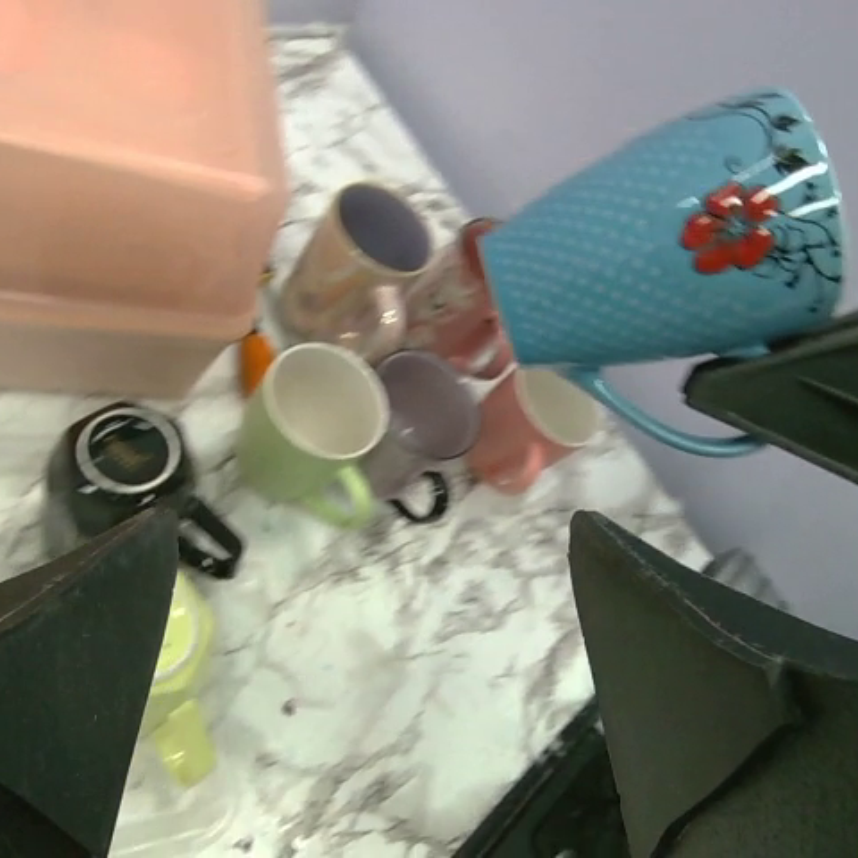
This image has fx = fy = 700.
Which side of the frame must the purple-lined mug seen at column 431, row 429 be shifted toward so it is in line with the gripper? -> left
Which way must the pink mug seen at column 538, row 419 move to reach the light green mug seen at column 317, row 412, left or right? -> left
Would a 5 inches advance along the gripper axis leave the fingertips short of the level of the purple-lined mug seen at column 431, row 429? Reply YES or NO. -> YES
